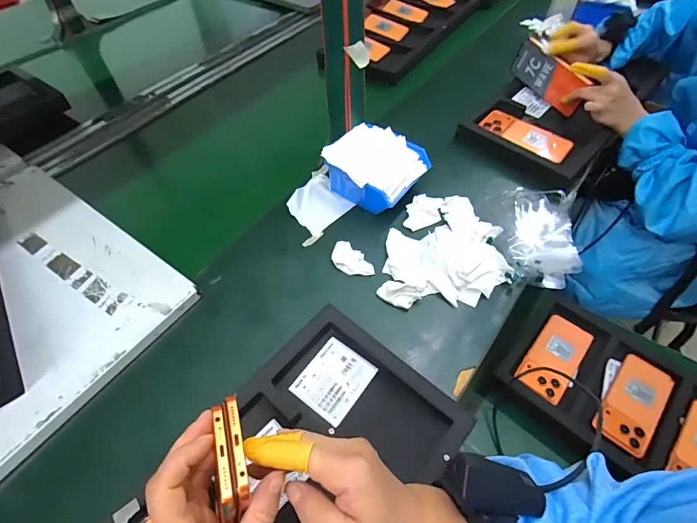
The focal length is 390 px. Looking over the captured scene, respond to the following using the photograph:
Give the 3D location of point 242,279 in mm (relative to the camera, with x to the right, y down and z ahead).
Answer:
(-150, 26, 551)

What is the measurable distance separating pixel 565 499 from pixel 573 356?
1.402 ft

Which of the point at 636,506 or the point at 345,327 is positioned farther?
the point at 345,327

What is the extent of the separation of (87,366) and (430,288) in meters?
0.445

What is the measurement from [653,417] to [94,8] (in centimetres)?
159.9

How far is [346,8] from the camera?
0.501 m

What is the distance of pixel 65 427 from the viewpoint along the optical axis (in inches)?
17.00

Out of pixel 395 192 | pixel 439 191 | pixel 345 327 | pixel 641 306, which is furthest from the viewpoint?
pixel 641 306

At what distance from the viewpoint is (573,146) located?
2.251ft

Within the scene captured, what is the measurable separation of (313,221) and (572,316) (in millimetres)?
513

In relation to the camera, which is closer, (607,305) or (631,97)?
(631,97)

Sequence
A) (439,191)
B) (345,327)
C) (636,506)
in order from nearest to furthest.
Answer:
(636,506) → (345,327) → (439,191)

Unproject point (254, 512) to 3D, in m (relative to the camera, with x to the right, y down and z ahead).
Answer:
(-0.066, 0.176, 0.271)

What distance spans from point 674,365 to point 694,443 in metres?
0.126

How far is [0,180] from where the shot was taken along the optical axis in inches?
27.34

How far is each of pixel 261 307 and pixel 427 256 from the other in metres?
0.243

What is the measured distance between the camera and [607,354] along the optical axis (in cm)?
68.2

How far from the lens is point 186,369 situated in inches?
18.97

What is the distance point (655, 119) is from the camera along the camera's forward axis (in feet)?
2.084

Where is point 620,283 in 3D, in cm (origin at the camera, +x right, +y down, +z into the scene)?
(57.0, 4.6, 81.0)

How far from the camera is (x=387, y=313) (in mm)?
529

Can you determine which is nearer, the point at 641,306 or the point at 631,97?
the point at 631,97

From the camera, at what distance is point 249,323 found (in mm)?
516
